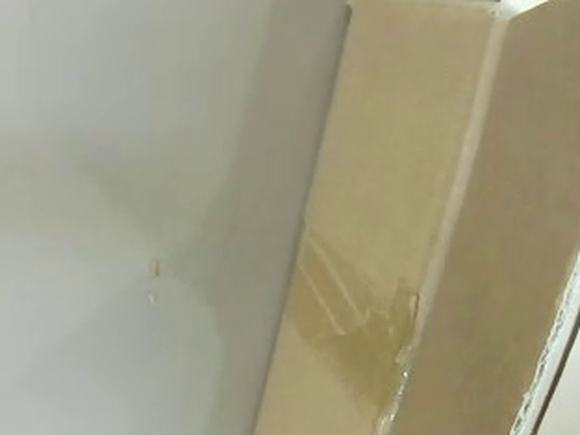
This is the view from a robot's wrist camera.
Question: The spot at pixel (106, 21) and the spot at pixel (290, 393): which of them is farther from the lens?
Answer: the spot at pixel (290, 393)

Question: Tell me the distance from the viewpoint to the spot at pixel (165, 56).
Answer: approx. 270 millimetres

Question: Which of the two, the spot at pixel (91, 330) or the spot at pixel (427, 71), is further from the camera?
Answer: the spot at pixel (91, 330)

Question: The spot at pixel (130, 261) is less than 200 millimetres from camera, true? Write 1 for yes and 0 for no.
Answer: 0

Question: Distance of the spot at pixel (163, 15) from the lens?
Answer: approx. 264 millimetres

